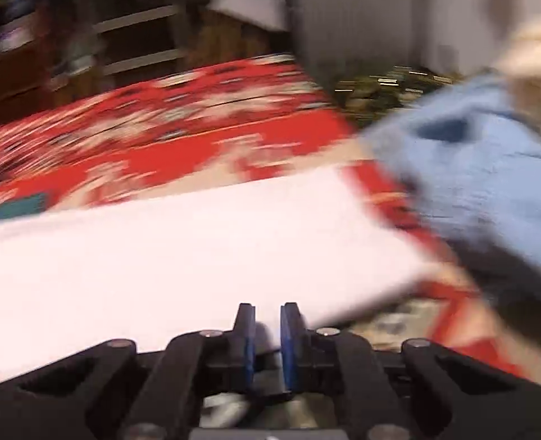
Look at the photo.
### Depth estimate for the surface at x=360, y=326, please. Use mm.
156 millimetres from the camera.

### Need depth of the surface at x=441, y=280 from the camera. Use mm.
I'd estimate 171 millimetres.

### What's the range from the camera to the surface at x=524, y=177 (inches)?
Close to 6.9 inches.

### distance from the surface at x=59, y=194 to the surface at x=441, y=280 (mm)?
About 266 millimetres, straight-line.

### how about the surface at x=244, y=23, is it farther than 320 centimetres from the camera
nope

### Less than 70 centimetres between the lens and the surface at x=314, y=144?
yep

